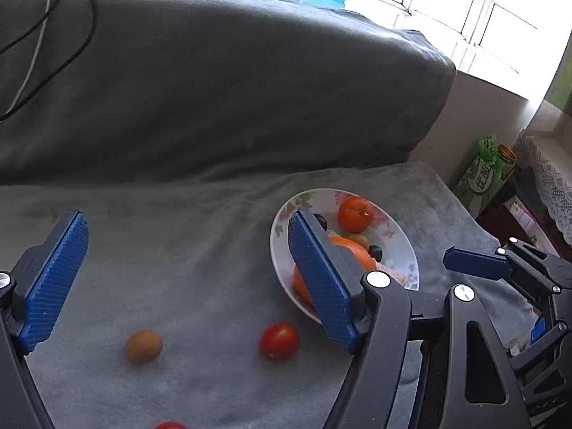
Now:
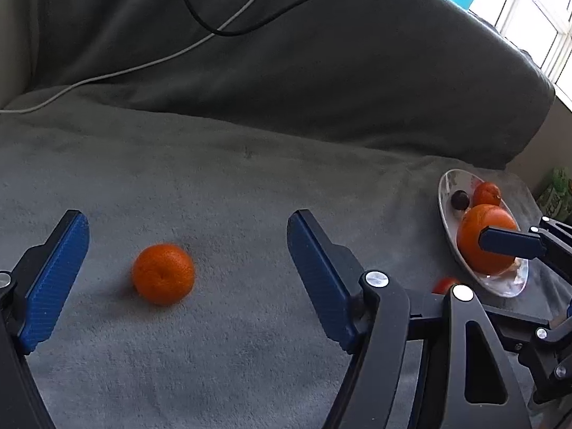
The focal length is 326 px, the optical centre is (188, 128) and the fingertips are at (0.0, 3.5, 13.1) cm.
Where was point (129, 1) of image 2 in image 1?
out of view
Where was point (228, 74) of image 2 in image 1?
[34, 141]
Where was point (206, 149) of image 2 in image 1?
[14, 218]
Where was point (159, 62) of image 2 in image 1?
out of view
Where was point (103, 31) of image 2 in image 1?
out of view
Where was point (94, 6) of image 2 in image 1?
out of view
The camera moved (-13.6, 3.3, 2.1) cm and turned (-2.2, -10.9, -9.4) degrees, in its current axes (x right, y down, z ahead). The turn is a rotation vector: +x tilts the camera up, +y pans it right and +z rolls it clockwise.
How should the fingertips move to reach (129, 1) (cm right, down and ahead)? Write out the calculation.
In image 1: out of view, so can't triangulate
Depth by eye: about 27.1 cm
Right of the camera: about -5.3 cm
Down from the camera: about -11.3 cm
Offset = (right, down, depth) - fingertips = (-5.3, -11.3, 27.1) - (0.0, 3.5, 13.1) = (-5.3, -14.8, 14.0) cm
Between the fingers? no
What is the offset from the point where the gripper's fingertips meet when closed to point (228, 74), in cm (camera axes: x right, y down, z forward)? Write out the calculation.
In image 1: (34, 141)
Lens distortion: too large to triangulate
Depth by eye: about 31.2 cm
Right of the camera: about 3.9 cm
Down from the camera: about -5.3 cm
Offset = (right, down, depth) - fingertips = (3.9, -5.3, 31.2) - (0.0, 3.5, 13.1) = (3.9, -8.8, 18.1) cm
Between the fingers? no
